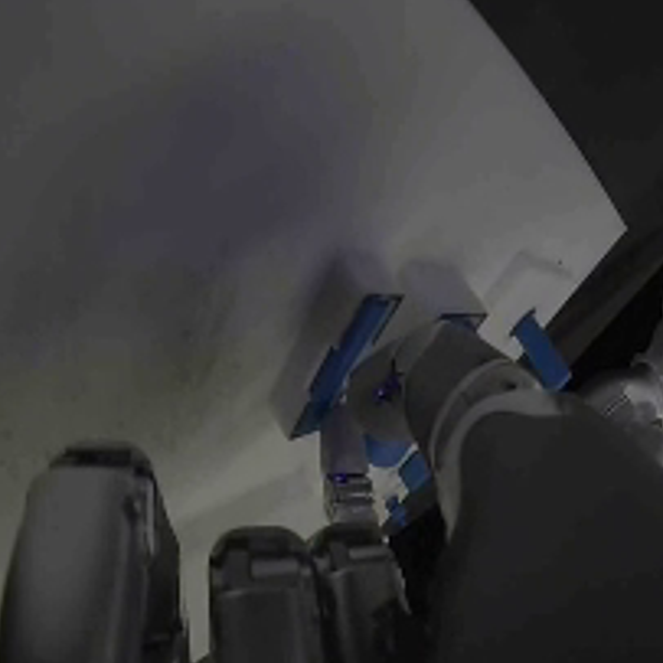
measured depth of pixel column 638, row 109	6.0 inches.
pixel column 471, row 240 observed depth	5.8 inches.
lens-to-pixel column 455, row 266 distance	6.0 inches.
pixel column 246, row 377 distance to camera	4.8 inches.
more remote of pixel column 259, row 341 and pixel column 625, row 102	Pixel column 625, row 102.
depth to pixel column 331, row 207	4.0 inches.
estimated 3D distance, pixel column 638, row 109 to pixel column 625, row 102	0.7 inches.
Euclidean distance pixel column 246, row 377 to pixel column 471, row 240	3.2 inches.
